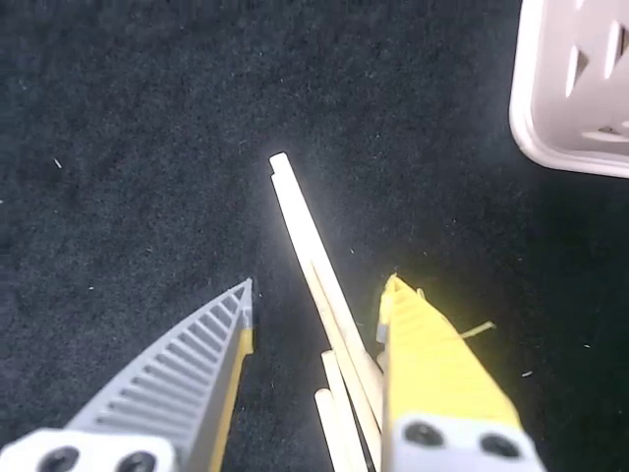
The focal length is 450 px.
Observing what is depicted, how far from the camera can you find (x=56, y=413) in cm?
15.7

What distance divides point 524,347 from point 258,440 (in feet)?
0.333

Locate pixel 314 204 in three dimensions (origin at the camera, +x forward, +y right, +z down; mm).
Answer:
(160, 4, -9)

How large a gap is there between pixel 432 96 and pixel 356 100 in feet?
0.092

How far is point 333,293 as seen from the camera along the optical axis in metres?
0.158

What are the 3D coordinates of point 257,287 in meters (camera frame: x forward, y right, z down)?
(0.159, -0.017, 0.021)

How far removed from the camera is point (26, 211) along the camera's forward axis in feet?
0.513

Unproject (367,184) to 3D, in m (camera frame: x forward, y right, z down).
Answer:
(0.161, 0.023, -0.016)

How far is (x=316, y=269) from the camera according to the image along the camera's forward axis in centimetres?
15.9

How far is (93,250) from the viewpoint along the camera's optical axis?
158 mm

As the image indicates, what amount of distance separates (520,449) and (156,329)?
0.122 m

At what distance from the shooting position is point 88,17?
157 millimetres

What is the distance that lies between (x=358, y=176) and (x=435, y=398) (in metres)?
0.092

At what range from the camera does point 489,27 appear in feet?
0.535

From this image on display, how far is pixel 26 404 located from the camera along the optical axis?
15.6 centimetres

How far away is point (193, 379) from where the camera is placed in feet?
0.299

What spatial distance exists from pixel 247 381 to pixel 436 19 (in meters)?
0.147

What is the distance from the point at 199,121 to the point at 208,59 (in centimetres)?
2.2
